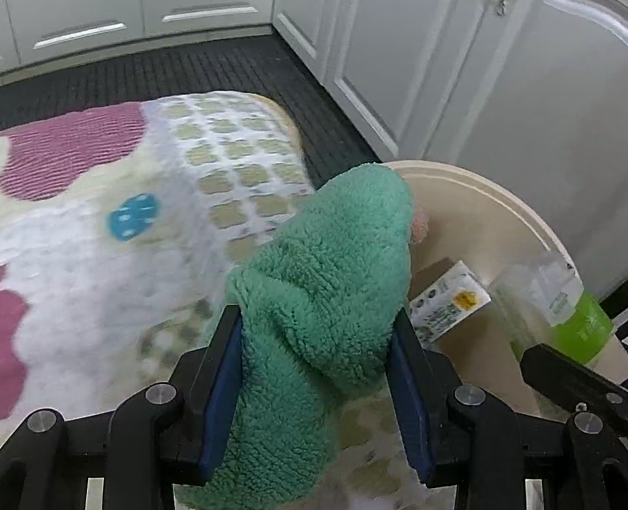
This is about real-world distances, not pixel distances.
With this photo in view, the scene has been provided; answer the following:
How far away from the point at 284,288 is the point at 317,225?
0.80 inches

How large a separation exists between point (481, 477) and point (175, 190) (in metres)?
0.220

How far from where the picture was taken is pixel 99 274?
7.66 inches

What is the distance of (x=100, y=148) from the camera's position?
0.782 feet

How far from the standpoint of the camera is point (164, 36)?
1201 millimetres

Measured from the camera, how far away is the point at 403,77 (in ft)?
2.614

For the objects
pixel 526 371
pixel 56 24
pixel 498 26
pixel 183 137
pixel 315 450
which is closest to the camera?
pixel 315 450

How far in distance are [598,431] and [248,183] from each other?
0.218 m

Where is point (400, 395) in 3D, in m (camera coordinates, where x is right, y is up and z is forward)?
(0.021, -0.034, 0.094)

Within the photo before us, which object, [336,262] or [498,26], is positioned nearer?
[336,262]

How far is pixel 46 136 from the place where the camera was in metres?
0.237

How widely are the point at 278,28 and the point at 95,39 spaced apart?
64.9 centimetres

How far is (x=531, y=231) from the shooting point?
1.220 ft

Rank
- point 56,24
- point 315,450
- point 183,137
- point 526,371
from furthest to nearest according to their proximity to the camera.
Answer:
point 56,24, point 183,137, point 526,371, point 315,450

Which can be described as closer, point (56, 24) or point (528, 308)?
point (528, 308)

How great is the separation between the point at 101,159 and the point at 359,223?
0.654ft

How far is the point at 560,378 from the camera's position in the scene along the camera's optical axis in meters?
0.132

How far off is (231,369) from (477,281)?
14.90 inches

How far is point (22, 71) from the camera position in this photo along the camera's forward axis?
1026mm

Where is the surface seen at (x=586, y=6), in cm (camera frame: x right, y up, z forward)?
(36.4, 31.8, 37.6)

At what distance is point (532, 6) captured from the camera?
1.485 feet

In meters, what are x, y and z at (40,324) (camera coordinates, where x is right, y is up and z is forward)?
(-0.138, -0.038, 0.172)

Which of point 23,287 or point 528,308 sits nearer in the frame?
point 528,308
